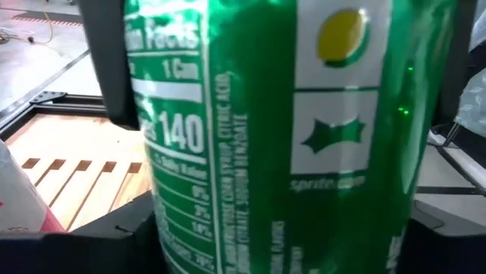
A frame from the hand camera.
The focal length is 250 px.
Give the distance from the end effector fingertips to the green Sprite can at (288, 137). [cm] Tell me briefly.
About 6.6 cm.

